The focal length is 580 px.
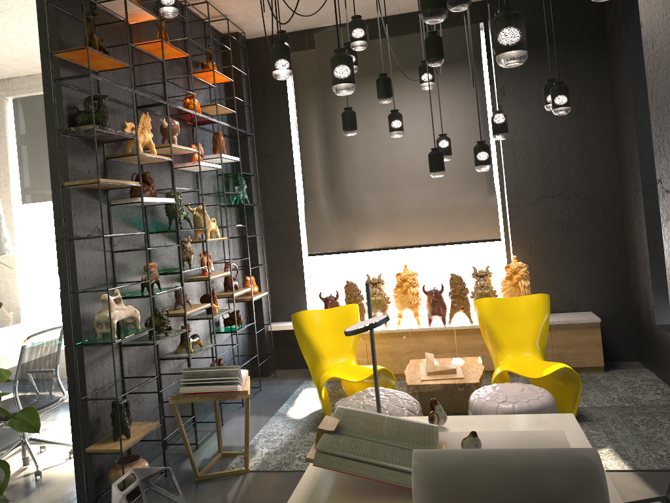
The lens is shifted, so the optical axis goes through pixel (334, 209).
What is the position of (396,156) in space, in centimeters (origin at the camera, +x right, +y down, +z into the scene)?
(70, -60, 654)

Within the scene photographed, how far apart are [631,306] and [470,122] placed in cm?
250

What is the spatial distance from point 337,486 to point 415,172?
16.0ft

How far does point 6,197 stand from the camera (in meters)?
3.30

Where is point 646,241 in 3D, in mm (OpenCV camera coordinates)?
(2794, 285, 5186)

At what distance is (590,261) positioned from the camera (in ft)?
19.4

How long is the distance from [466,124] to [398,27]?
4.41ft

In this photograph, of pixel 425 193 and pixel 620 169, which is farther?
pixel 425 193

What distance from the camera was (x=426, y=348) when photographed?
586cm

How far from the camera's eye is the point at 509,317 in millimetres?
5044

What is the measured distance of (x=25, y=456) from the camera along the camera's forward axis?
3.26 m

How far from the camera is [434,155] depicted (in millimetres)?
4569

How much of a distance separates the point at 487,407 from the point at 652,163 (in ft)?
9.19

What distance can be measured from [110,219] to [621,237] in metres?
4.82

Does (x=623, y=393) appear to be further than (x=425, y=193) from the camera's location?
No

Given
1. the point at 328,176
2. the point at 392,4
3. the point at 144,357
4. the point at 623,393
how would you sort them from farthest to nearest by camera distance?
the point at 328,176 > the point at 392,4 > the point at 623,393 > the point at 144,357

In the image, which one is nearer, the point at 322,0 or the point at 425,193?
the point at 322,0

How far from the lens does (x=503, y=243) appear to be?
6.52m

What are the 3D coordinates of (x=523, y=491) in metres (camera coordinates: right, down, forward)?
(0.49, 0.73, 1.50)

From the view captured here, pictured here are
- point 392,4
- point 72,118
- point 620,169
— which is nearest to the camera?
point 72,118

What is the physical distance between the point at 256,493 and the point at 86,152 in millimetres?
2514

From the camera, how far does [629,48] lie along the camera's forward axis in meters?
5.20

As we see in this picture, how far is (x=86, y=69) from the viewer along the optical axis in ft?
13.2
